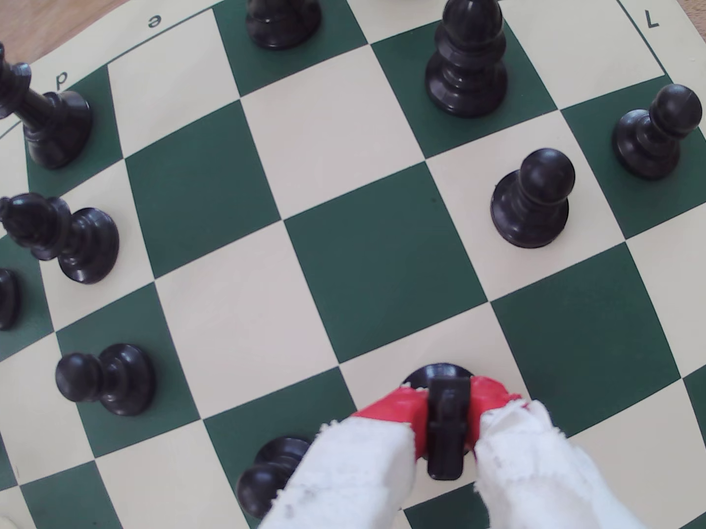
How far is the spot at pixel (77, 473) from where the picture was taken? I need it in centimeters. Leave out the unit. 14.2
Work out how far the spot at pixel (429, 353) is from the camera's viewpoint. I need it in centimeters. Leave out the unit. 13.6
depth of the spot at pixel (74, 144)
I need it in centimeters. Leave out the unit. 15.7
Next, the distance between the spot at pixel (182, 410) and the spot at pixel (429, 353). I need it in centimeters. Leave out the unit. 6.3
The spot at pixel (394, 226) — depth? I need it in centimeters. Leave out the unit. 14.3
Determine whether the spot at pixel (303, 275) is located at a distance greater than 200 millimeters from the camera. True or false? false
